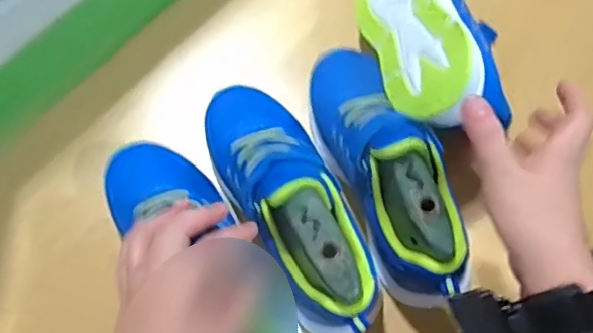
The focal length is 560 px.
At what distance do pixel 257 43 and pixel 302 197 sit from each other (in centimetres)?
23.7

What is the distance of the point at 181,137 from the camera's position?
549mm

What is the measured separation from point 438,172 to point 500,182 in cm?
6.3

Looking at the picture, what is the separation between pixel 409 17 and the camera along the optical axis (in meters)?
0.49

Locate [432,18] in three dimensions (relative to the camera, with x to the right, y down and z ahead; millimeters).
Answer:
(112, -122, 468)

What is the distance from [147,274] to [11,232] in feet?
0.70

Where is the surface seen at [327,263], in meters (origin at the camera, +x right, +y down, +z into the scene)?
(0.022, 0.068, 0.397)

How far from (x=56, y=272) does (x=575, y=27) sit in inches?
22.16

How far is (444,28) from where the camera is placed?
1.486 ft

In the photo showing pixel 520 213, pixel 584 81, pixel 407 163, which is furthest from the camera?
pixel 584 81

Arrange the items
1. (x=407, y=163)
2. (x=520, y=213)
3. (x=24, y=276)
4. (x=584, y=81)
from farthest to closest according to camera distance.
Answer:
(x=584, y=81) → (x=24, y=276) → (x=407, y=163) → (x=520, y=213)

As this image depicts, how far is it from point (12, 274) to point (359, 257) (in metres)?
0.31

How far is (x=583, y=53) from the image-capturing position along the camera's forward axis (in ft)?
1.89

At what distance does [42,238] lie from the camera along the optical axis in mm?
511

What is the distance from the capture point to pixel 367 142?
1.418ft

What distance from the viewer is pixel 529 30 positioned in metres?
0.59

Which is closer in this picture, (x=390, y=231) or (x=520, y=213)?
(x=520, y=213)

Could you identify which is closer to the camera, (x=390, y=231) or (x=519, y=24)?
(x=390, y=231)

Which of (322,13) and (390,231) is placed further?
(322,13)

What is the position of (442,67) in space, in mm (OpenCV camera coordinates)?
(112, -77, 435)

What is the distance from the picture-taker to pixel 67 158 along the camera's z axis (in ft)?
1.76

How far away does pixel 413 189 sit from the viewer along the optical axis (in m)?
0.41

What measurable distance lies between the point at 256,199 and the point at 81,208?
0.19 meters
